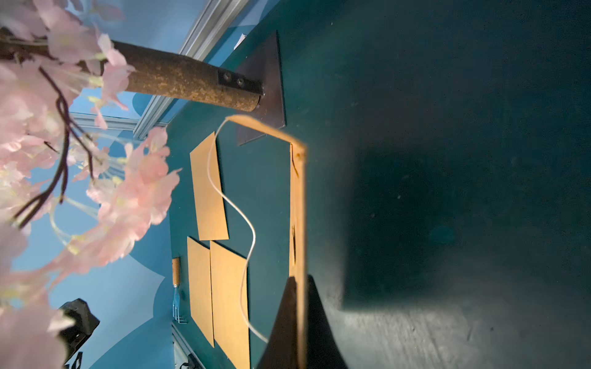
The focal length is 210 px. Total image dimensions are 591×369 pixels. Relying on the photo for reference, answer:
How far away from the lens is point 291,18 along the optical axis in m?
0.301

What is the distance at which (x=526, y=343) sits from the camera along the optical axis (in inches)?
5.71

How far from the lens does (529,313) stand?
0.144m

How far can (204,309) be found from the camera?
0.570 meters

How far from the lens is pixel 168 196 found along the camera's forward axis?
18.0cm

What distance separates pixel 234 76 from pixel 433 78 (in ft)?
0.837

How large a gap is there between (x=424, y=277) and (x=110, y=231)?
0.261m

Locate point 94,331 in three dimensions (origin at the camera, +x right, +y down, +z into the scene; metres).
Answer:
(-0.665, 0.492, 0.687)

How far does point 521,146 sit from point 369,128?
0.373 feet

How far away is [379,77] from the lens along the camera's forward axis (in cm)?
21.3

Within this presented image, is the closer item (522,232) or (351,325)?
(522,232)

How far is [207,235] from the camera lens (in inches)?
21.49

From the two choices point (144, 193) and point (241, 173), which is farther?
point (241, 173)

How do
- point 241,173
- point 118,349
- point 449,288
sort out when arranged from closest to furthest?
point 449,288 → point 241,173 → point 118,349

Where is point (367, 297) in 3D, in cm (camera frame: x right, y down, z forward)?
(7.9, 12.8, 22.8)

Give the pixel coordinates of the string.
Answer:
[253,232]

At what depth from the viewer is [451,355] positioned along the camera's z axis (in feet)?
0.577

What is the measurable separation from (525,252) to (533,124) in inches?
3.23
